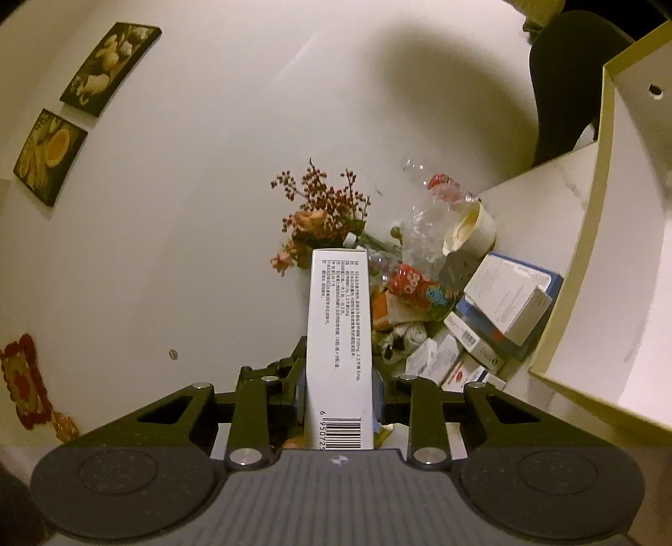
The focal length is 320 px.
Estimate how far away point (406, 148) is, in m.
0.766
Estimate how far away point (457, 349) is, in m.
0.382
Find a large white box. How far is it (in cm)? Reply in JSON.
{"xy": [339, 402], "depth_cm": 11.3}
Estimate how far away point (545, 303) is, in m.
0.274
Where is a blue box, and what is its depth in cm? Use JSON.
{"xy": [547, 279], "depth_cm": 29.4}
